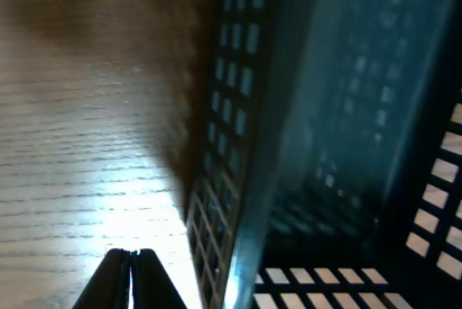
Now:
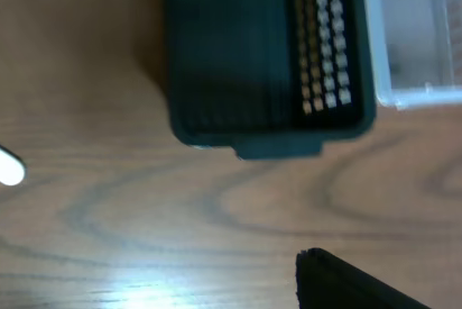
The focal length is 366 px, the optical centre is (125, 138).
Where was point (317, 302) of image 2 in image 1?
on the gripper
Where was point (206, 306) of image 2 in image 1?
out of view
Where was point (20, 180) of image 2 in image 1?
out of view
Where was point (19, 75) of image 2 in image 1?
out of view
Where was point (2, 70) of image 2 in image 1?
out of view
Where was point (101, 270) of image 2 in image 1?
out of view
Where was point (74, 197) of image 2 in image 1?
out of view
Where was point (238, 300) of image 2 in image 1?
out of view
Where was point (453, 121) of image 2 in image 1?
out of view
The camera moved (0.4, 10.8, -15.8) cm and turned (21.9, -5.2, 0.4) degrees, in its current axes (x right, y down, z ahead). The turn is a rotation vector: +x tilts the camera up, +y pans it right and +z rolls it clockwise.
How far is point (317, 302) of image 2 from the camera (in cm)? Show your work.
In image 1: it moves with the camera, so can't triangulate
Depth ~ 8.4 cm
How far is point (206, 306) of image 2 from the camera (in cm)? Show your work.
In image 1: out of view, so can't triangulate
Depth ~ 30.0 cm
